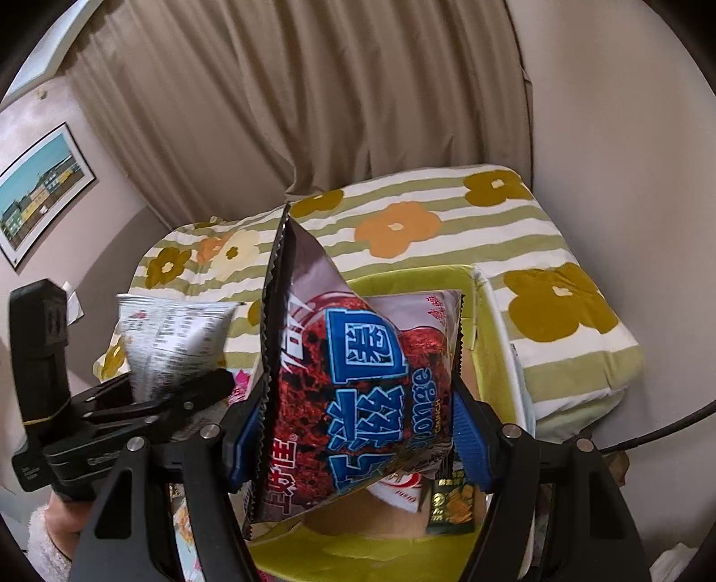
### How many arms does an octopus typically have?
An octopus typically has eight arms.

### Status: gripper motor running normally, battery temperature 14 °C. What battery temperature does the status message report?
The reported battery temperature is 14 °C.

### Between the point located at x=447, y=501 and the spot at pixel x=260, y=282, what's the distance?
about 897 mm

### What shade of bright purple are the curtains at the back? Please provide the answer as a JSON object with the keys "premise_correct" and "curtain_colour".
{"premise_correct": false, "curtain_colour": "brownish beige"}

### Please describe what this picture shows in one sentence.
A black gripper holds a red snack packet with large blue lettering above a yellow-green container, with a patterned bedspread and drapery behind it.

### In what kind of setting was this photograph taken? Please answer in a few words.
An indoor bedroom.

